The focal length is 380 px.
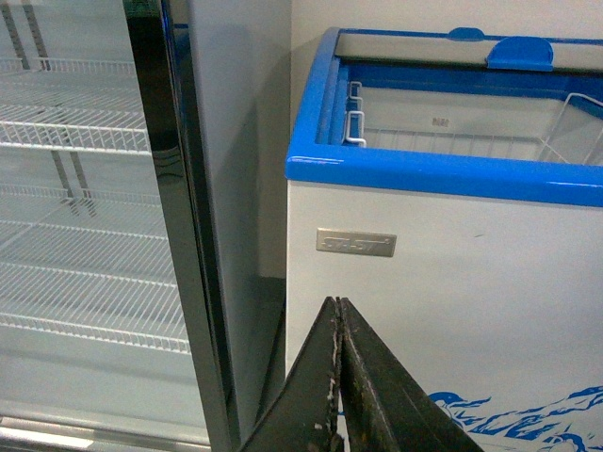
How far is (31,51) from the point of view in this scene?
731mm

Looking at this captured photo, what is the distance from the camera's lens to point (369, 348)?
0.254ft

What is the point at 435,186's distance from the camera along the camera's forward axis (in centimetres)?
30.3

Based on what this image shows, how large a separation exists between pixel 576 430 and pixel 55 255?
91.5 cm

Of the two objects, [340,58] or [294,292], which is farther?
[340,58]

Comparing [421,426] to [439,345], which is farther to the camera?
[439,345]

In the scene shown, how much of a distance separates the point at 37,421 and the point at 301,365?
35.92 inches

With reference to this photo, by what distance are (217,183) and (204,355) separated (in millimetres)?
236

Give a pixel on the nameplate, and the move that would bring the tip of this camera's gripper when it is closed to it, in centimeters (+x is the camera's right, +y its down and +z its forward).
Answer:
(354, 243), offset (4.1, -1.0, 24.1)

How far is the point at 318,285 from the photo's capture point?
0.37m

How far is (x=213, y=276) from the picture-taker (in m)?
0.44

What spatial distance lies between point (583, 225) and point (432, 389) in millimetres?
242

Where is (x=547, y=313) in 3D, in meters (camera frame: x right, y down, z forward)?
(0.238, 0.079, 0.358)

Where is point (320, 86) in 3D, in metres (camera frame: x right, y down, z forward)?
(0.023, -0.164, 0.424)

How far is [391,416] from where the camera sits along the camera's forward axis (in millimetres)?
62

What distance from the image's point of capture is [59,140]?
452 millimetres

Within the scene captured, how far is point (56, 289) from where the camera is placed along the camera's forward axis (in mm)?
716

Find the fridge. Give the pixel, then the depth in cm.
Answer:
(444, 245), 33.3 cm

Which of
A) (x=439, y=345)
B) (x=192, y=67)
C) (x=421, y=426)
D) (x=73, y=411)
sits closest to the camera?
(x=421, y=426)
